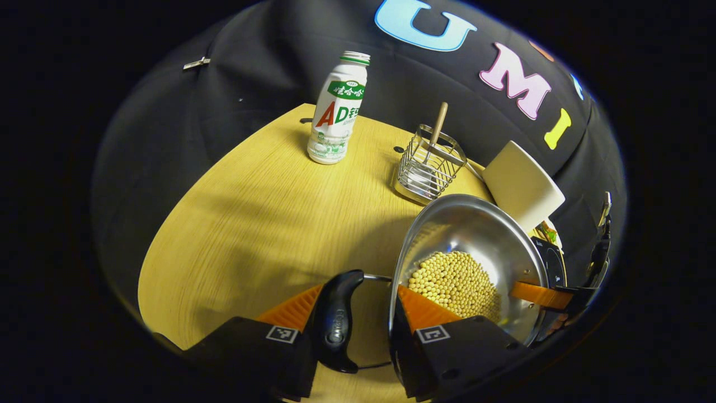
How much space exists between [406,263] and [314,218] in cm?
11.7

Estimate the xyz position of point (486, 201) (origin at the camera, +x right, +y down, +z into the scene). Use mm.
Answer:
(170, -3, 191)

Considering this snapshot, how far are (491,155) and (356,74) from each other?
61.6cm

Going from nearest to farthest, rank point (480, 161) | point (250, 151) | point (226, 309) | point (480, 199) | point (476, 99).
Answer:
point (226, 309)
point (480, 199)
point (250, 151)
point (476, 99)
point (480, 161)

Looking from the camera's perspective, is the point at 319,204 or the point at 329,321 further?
the point at 319,204

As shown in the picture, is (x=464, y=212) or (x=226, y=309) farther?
(x=464, y=212)

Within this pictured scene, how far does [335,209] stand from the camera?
0.212 m

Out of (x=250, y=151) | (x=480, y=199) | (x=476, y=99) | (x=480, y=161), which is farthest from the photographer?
(x=480, y=161)

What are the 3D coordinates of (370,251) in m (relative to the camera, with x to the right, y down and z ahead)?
(0.014, 0.059, 0.186)

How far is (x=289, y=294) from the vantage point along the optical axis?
129 millimetres

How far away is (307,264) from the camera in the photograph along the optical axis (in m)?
0.155

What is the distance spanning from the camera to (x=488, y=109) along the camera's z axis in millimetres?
387

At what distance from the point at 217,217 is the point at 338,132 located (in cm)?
19.0

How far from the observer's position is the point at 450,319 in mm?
71

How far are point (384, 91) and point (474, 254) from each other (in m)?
0.530

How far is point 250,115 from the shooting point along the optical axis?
1.492 ft

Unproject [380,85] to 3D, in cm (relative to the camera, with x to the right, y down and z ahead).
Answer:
(7.0, -40.3, 42.5)

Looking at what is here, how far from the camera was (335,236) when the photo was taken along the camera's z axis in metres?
0.186

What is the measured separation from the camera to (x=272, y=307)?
11.5 cm

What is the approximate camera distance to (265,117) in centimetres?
48.0

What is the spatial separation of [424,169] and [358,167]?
0.105 m

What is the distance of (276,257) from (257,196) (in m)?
0.086

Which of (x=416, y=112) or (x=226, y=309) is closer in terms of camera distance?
(x=226, y=309)
